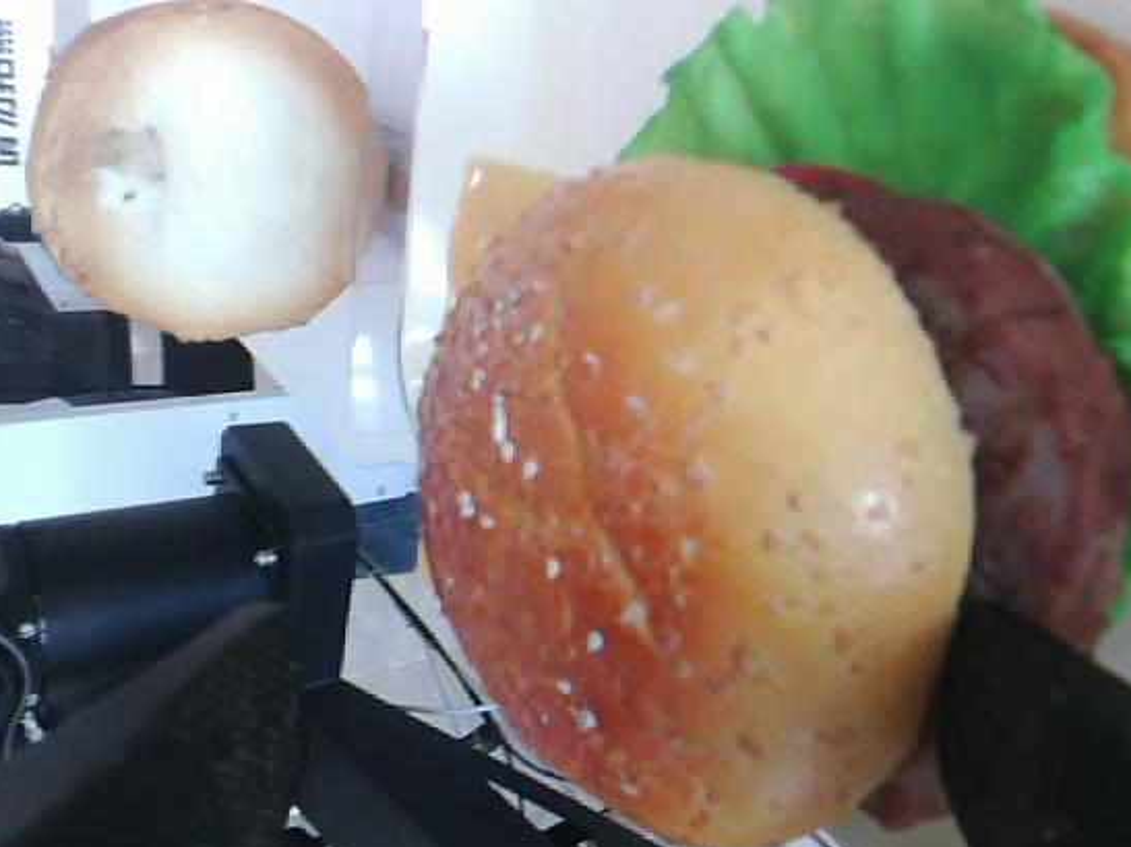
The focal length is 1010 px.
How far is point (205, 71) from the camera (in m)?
0.270
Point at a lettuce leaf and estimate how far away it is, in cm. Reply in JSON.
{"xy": [962, 102], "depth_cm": 13.9}
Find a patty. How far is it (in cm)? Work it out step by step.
Location: (1045, 408)
Endpoints: (914, 197), (1105, 621)
Size in the image = sqrt((1105 - 914)^2 + (621 - 197)^2) = 465 px
Physical size ≈ 6.0 cm
Depth = focal length * physical size / size in the image = 1010 * 6.0 / 465 = 13.0 cm
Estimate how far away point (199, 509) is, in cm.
43.9
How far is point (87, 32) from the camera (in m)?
0.260
